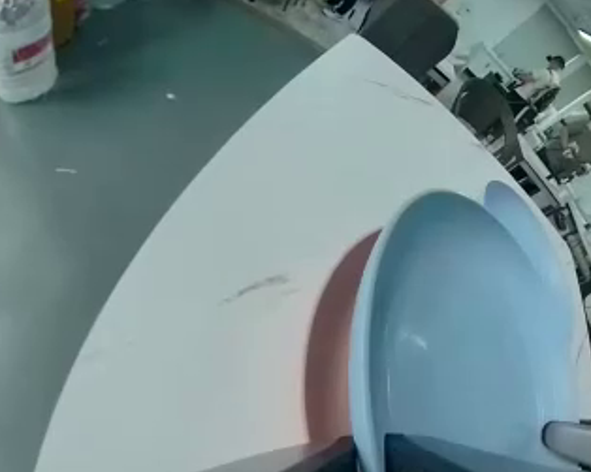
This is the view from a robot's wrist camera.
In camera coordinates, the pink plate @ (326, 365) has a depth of one hundred sixty millimetres.
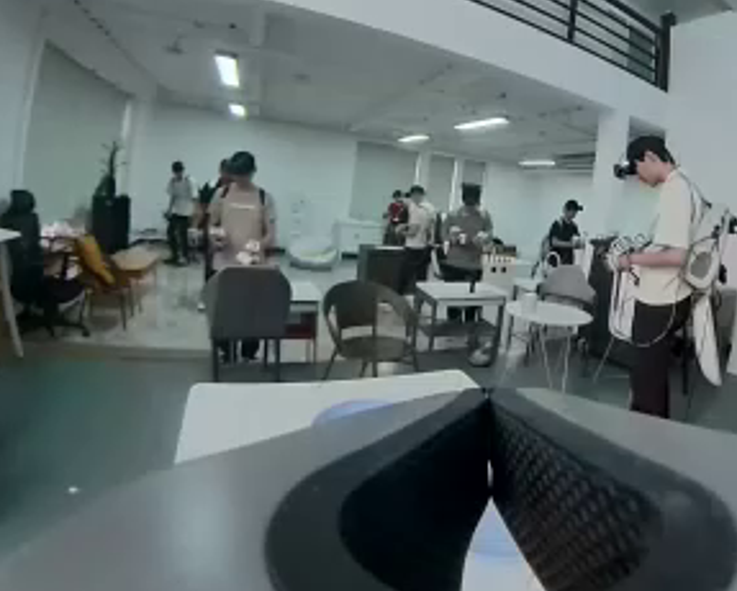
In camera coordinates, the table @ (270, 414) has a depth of eight hundred seventy-eight millimetres.
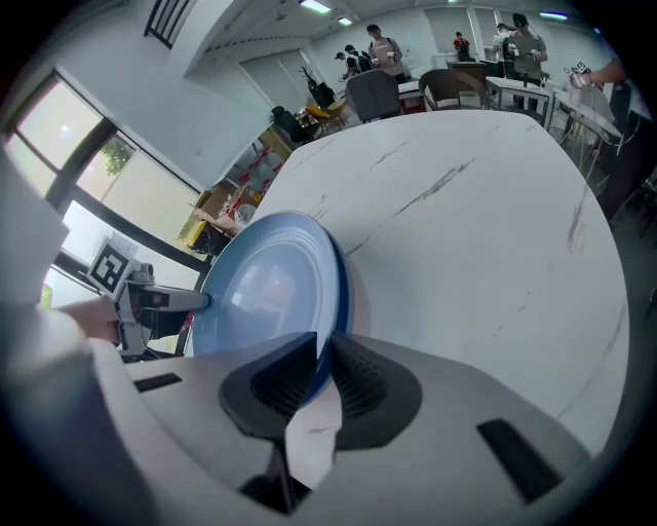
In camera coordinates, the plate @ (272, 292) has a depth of one hundred seventy-three millimetres.
